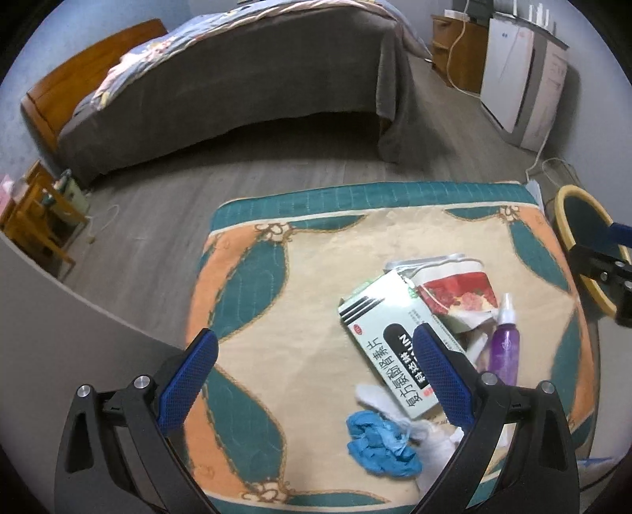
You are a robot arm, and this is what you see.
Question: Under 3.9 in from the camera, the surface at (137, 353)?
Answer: No.

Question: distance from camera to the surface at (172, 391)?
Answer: About 2.5 in.

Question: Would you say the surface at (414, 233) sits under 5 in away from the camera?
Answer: No.

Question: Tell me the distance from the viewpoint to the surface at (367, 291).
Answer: About 8.9 in.

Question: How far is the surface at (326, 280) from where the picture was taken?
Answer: About 10.2 in.

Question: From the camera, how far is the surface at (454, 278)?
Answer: About 8.2 in.

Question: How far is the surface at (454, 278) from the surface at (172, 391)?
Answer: About 9.2 in.

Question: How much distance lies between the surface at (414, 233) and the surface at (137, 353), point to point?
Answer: About 14.5 in.

